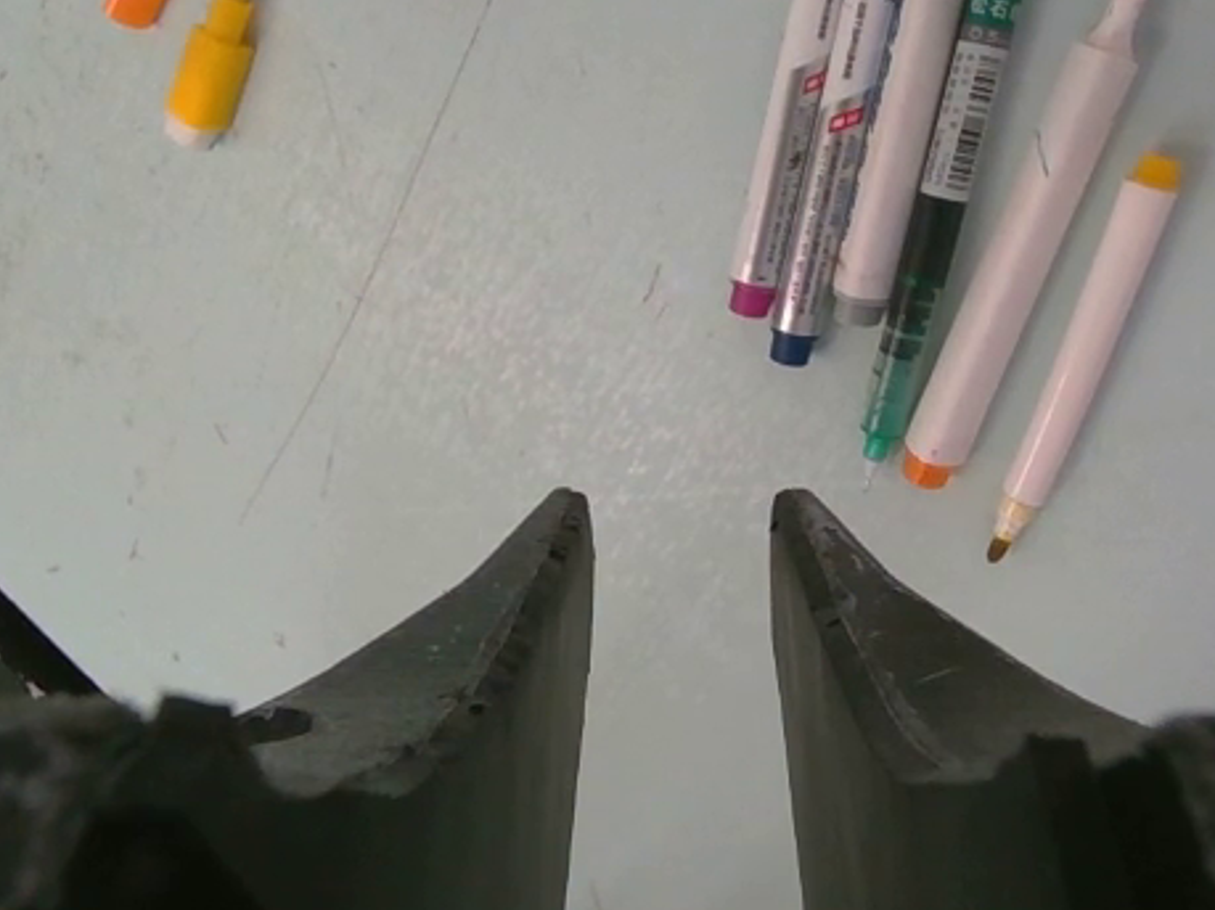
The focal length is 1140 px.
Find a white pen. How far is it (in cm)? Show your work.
Location: (1152, 191)
Edge pixels: (1006, 551), (1163, 157)
Apparent size = sqrt((1163 - 1006)**2 + (551 - 157)**2) = 424 px
True size ~ 8.4 cm
Depth = focal length * true size / apparent size = 1140 * 8.4 / 424 = 22.6 cm
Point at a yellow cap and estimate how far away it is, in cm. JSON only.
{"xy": [215, 59], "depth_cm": 28.5}
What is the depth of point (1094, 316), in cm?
21.8
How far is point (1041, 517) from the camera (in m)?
0.237
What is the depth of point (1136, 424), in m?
0.227
